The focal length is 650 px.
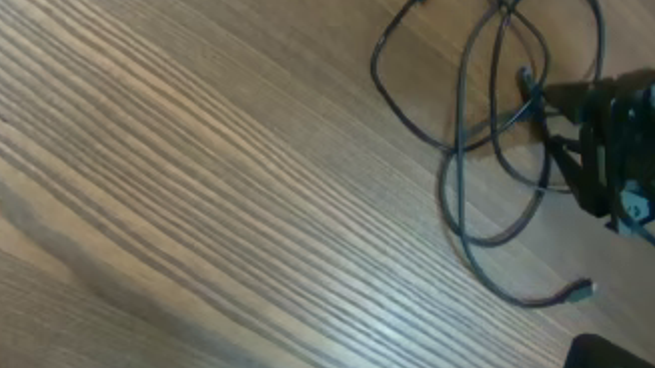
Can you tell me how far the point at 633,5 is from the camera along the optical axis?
57.0cm

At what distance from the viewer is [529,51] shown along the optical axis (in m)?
0.524

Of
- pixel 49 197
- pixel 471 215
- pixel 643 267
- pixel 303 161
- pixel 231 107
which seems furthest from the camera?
pixel 643 267

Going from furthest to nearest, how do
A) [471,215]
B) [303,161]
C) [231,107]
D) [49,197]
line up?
[471,215], [303,161], [231,107], [49,197]

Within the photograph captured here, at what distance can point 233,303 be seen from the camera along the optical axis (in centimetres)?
43.7

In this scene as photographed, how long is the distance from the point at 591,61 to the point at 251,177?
1.024 ft

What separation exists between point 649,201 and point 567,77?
0.148 meters

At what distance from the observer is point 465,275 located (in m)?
0.523

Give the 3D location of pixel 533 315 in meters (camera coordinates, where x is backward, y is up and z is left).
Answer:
(-0.561, -0.106, -0.167)

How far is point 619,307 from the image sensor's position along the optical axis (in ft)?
1.990

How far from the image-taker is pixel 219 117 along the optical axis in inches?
16.30

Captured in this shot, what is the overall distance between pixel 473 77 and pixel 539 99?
0.218 feet

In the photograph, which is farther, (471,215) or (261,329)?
(471,215)

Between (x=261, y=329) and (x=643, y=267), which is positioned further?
(x=643, y=267)

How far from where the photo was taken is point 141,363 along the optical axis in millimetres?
414

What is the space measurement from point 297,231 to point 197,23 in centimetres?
15.6

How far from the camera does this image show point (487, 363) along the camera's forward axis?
1.790 ft

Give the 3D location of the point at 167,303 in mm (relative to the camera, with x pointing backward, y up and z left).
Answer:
(-417, -76, 104)

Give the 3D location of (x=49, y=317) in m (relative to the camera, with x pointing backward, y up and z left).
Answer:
(-0.383, -0.081, 0.168)

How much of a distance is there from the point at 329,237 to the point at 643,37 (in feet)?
1.108

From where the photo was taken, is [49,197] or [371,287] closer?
[49,197]

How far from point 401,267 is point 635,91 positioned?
19.7 cm

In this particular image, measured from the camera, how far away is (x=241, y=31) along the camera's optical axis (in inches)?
16.25
